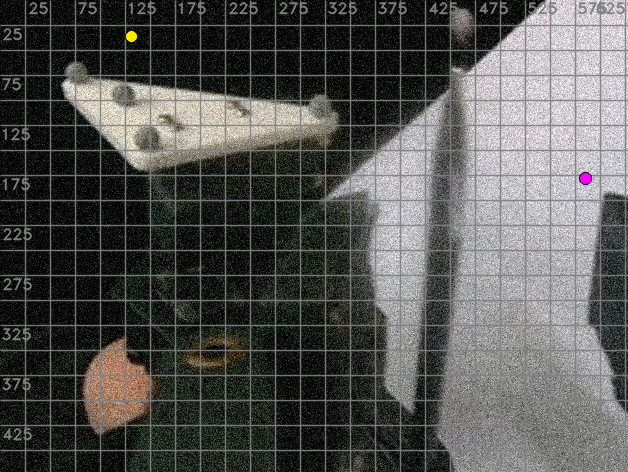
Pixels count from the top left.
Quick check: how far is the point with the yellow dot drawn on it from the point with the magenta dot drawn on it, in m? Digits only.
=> 0.724
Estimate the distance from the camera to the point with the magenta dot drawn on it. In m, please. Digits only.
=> 0.361
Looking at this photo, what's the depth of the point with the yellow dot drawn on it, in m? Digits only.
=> 0.913
